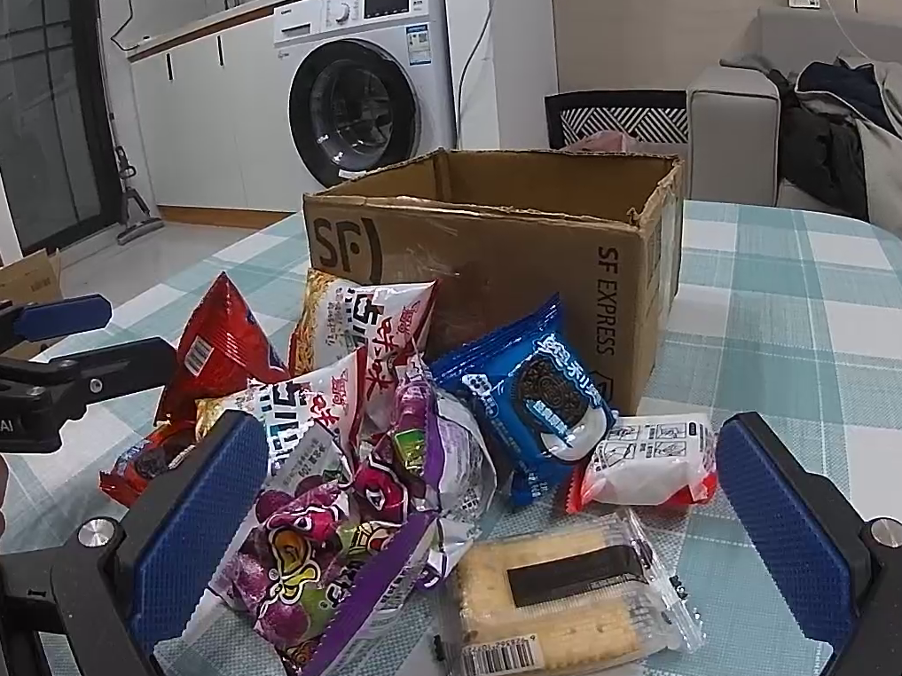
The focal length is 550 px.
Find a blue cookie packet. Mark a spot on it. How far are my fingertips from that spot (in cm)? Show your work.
Where the fingertips would meet: pixel (498, 416), depth ~ 12.9 cm
Blue cookie packet: pixel (522, 380), depth ~ 21.5 cm
Forward = object depth - fingertip depth = 21.5 - 12.9 = 8.6 cm
Right of the fingertips ~ 1.1 cm
Down from the fingertips ~ 0.9 cm
Distance = sqrt(forward**2 + right**2 + down**2) = sqrt(8.6**2 + 1.1**2 + 0.9**2) = 8.7 cm
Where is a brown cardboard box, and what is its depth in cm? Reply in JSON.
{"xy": [513, 227], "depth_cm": 24.2}
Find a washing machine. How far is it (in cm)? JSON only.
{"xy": [365, 63], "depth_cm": 144.7}
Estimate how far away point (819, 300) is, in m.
0.352
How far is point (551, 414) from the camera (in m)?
0.214
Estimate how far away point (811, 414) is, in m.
0.245
